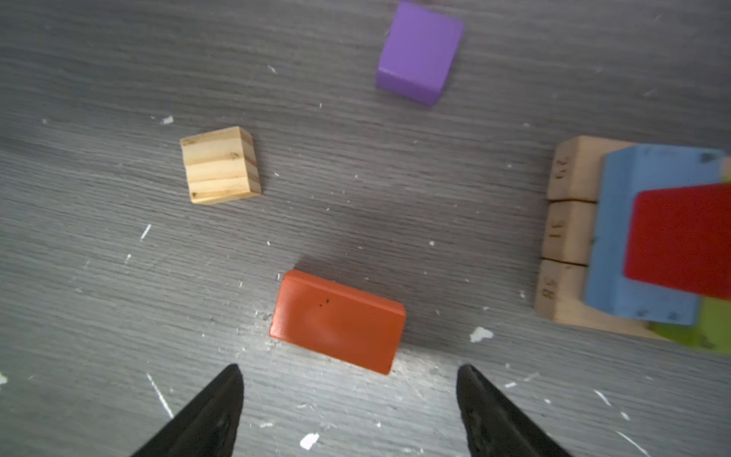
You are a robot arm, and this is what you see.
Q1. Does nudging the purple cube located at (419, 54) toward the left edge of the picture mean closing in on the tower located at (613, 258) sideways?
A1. No

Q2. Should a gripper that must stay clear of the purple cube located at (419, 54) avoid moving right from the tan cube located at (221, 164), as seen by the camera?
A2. Yes

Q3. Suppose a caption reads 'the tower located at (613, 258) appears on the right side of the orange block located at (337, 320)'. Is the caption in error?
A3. No

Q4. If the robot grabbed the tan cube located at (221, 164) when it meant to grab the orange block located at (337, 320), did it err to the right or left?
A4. Left

